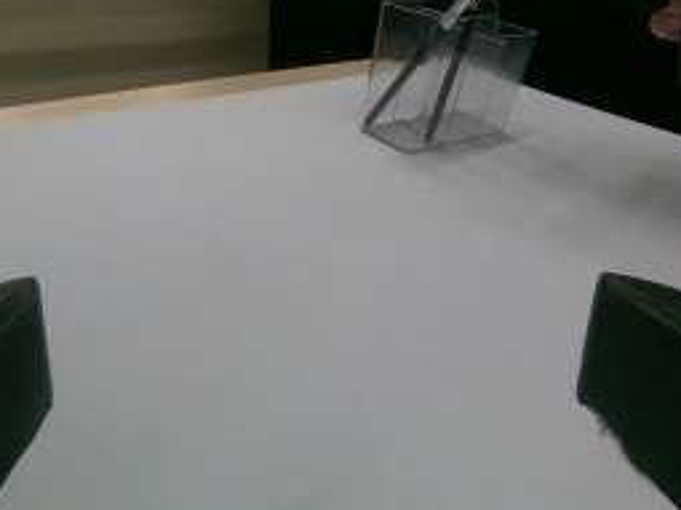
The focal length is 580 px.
From the camera's viewpoint, is pixel 252,361 closer in than pixel 383,46? Write 1 for yes and 0 for no.
1

Let me know the depth of pixel 468,476. In millimeters, please.
210 mm

Which of the two, pixel 530,161 or pixel 572,73, is further from the camera?
pixel 572,73

Please compute the straight-line distance between pixel 383,46 and pixel 468,476. In millimeters, please.
333 mm

Please determine how far apart pixel 190,252 and pixel 252,361 are. In millimeters, please.
87 mm

Pixel 190,252 — depth? In millimeters, please.
298 mm

Determine the distance from pixel 530,161 to pixel 572,73. In millimeters, please.
593 mm

please estimate depth for pixel 524,284
In millimeters, please.
326 mm

